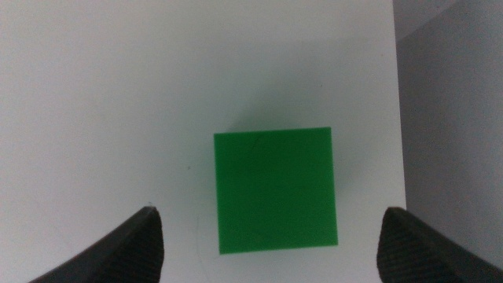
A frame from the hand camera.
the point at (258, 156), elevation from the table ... 6 cm
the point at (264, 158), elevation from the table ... 6 cm
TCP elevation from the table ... 8 cm
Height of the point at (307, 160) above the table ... 6 cm
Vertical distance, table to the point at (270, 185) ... 6 cm
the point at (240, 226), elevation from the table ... 6 cm
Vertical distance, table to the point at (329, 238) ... 6 cm
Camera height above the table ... 20 cm
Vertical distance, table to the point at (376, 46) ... 0 cm
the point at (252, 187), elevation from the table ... 6 cm
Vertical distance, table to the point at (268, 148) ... 6 cm
